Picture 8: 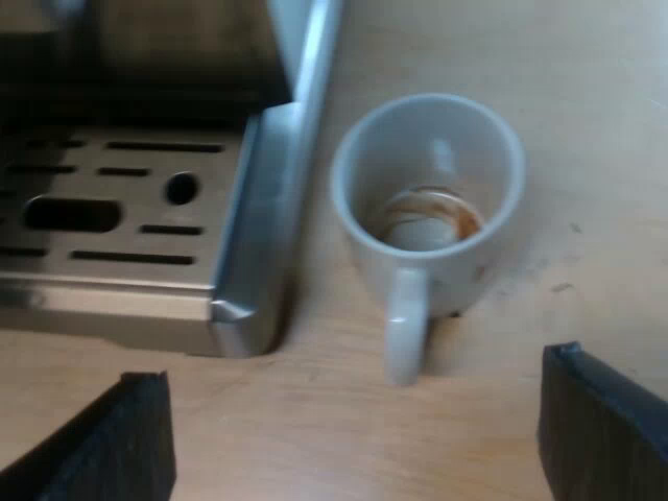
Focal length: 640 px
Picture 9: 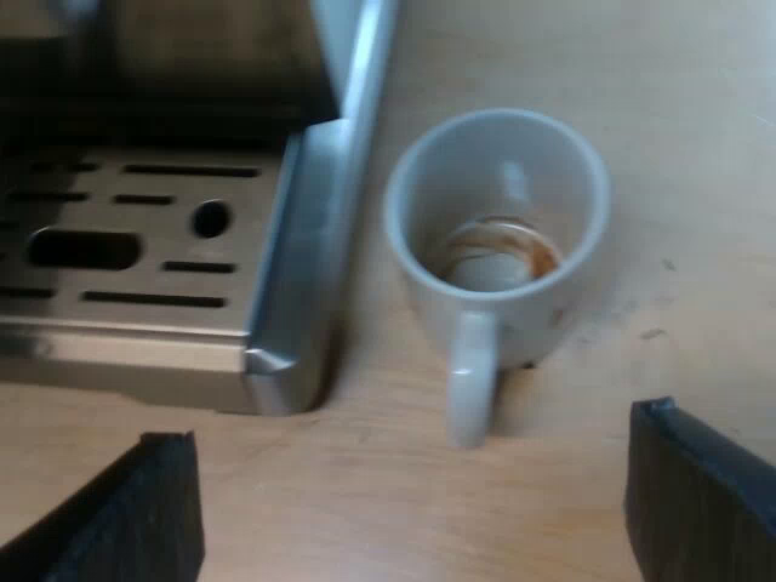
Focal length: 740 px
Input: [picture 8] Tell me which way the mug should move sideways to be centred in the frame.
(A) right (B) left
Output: B
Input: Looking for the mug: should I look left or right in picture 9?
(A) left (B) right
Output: B
